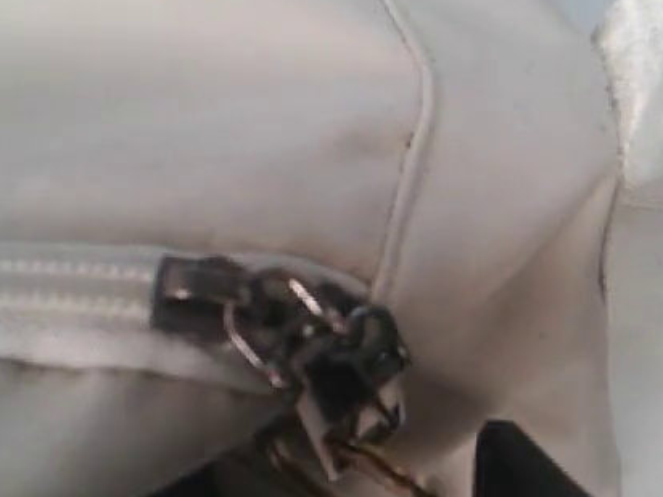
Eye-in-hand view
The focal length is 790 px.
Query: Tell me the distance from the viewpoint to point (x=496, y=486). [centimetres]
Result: about 10.0cm
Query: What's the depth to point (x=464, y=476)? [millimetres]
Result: about 138mm
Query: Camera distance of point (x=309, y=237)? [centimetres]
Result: about 10.8cm
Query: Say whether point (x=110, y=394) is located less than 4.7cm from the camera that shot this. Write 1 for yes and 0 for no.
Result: 0
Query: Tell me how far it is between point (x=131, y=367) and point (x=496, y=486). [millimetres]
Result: about 48mm
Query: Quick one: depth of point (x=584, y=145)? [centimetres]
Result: about 12.9cm
